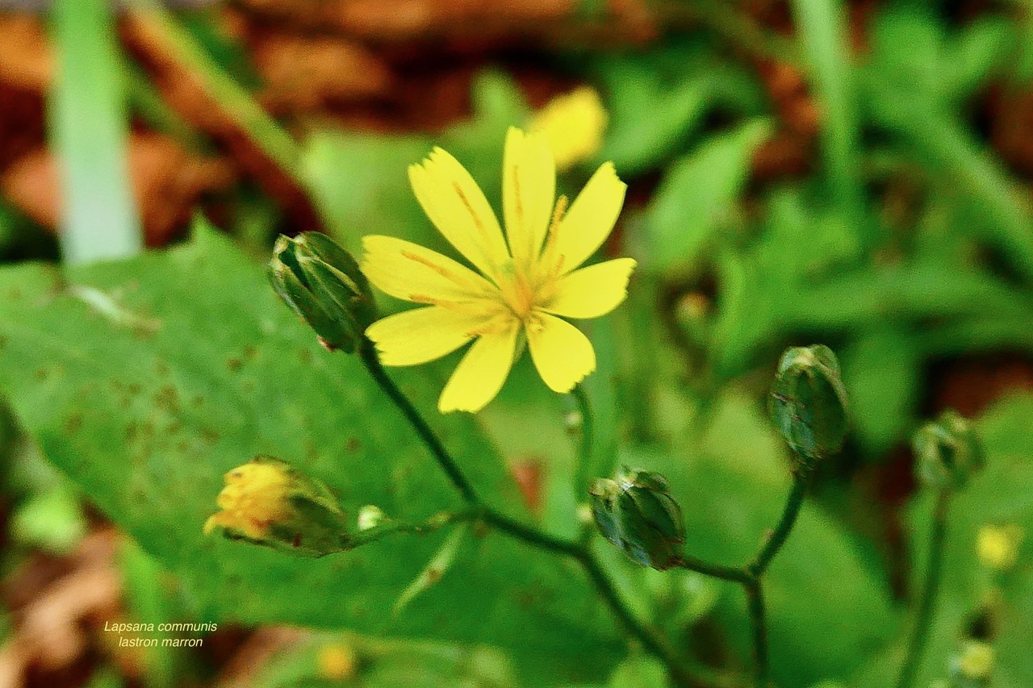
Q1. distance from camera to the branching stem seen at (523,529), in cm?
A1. 7.6

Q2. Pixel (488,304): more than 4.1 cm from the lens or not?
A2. Yes.

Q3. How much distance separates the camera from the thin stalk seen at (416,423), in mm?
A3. 73

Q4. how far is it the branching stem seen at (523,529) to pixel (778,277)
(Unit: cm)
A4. 4.2

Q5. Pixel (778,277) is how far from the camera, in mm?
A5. 108

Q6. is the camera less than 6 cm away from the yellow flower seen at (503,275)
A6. No.

